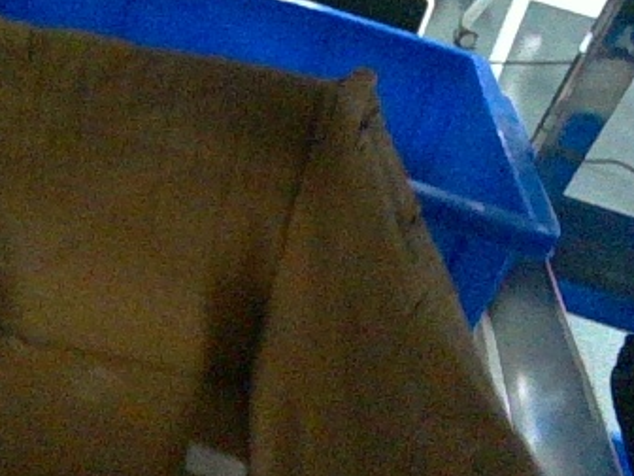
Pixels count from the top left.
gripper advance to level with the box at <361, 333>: 10.7 centimetres
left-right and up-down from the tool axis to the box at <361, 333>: Right: 3.3 centimetres and down: 9.4 centimetres
